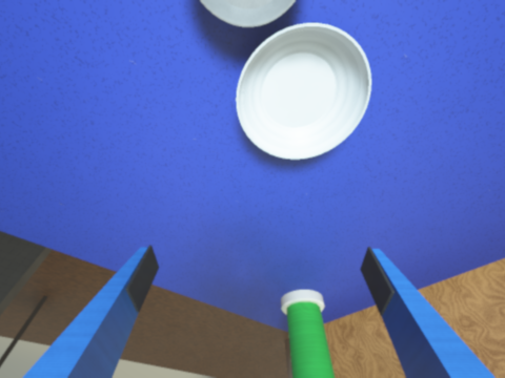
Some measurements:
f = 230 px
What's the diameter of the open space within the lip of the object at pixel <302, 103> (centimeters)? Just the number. 11.1
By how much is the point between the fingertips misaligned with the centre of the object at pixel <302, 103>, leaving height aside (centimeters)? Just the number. 4.1
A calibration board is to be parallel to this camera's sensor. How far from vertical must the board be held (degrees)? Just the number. 50
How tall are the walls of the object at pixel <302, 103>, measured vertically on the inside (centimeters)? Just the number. 2.4
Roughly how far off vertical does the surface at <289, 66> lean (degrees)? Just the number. 90
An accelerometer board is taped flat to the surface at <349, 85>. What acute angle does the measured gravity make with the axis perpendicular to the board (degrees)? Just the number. 40
